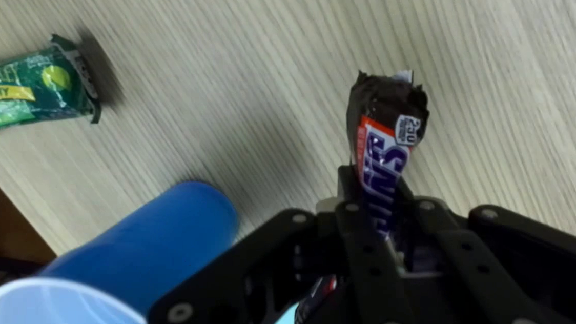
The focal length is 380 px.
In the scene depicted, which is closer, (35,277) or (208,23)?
(35,277)

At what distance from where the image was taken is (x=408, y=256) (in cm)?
13.0

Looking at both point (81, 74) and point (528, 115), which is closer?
point (528, 115)

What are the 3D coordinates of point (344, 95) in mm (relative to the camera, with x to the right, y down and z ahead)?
(32, -37, 210)

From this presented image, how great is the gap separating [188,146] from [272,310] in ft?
0.509

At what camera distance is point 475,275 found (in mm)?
88

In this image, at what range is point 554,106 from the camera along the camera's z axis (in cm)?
19.0

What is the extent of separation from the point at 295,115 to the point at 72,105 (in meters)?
0.129

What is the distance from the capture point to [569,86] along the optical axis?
185 millimetres

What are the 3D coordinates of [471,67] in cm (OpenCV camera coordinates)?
(9.5, -4.9, 19.2)

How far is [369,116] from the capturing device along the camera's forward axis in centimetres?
13.1

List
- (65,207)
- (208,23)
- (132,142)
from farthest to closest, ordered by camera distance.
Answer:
(65,207), (132,142), (208,23)

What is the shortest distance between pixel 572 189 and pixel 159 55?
0.247 meters

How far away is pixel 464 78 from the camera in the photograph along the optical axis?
19.4 centimetres

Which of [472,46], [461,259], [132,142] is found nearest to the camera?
[461,259]

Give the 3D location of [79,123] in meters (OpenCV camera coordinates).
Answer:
(-0.138, -0.025, 0.253)

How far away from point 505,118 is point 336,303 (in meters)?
0.160

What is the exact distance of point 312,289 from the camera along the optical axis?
0.126 metres

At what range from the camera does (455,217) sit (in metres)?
0.129

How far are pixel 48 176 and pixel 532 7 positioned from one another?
12.49 inches

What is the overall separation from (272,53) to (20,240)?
1463 millimetres

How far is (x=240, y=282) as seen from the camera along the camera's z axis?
0.310 feet

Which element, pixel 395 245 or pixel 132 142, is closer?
pixel 395 245
